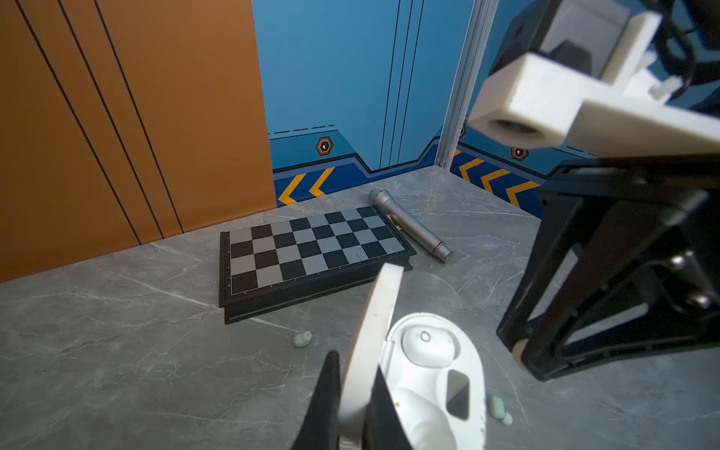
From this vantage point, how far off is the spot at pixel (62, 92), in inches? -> roughly 13.8 inches
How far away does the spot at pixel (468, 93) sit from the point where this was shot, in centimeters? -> roughly 75.4 centimeters
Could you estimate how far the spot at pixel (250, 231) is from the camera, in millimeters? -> roughly 461 millimeters
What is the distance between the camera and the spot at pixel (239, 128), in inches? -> roughly 19.5 inches
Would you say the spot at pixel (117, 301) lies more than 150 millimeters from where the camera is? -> yes
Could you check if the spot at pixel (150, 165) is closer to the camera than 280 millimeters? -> no
